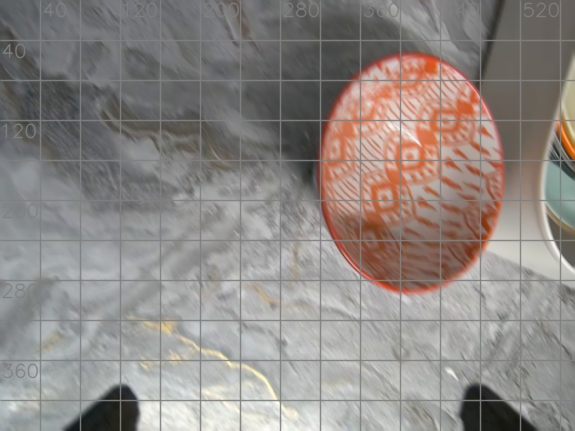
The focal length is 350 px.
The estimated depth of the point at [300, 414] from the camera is twenty-three centimetres.
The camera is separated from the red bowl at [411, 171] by twenty-two centimetres.
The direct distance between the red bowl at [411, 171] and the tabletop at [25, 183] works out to twenty-one centimetres.
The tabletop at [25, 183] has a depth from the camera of eighteen centimetres.
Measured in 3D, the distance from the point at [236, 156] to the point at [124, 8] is nine centimetres.
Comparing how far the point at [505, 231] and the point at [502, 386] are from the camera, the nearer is the point at [505, 231].
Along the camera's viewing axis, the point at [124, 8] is nineteen centimetres out.
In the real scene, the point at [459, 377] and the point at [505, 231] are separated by twelve centimetres, point to point.
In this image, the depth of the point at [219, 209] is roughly twenty-one centimetres.
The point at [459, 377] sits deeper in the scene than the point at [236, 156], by six centimetres.
